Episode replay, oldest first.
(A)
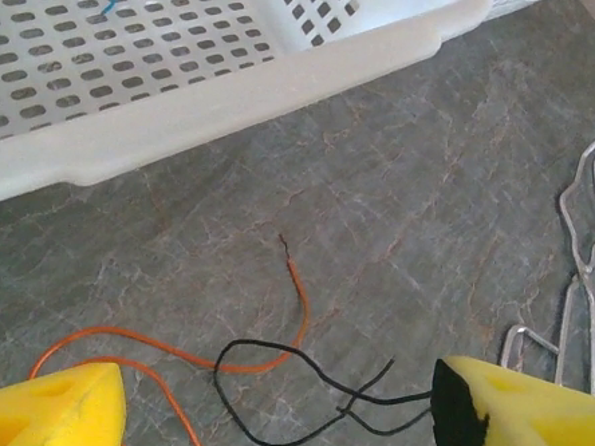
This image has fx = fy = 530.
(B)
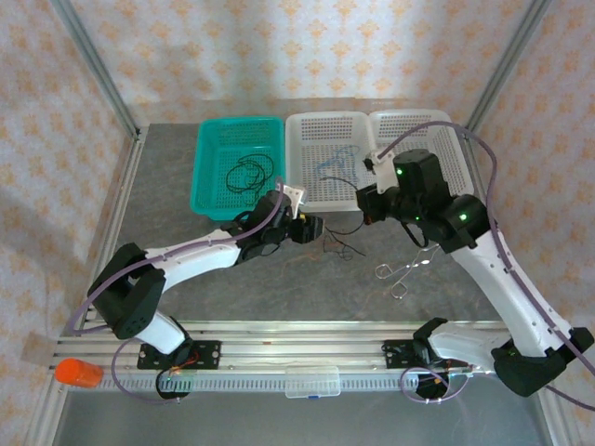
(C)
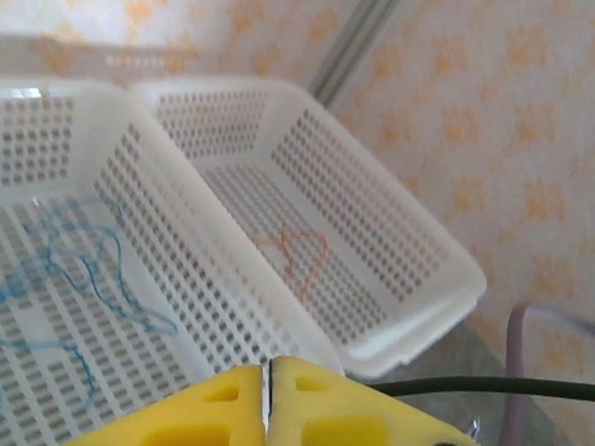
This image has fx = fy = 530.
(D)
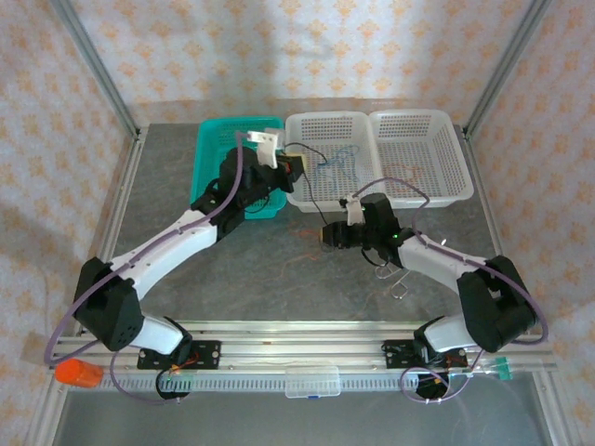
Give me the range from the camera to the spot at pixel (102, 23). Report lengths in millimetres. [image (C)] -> 499
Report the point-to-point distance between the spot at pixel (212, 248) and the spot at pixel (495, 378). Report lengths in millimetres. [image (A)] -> 173
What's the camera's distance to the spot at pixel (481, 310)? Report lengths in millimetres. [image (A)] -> 305
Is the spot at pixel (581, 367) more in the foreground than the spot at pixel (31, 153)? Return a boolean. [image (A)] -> false
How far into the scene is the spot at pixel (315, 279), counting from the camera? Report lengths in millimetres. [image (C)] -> 582
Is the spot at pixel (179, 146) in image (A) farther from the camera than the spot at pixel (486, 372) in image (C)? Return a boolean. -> false
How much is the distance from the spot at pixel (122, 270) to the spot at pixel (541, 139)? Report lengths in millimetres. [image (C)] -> 500
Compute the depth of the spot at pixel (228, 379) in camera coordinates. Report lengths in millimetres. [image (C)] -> 83
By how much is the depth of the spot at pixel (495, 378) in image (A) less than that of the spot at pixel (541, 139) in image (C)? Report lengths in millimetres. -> 555
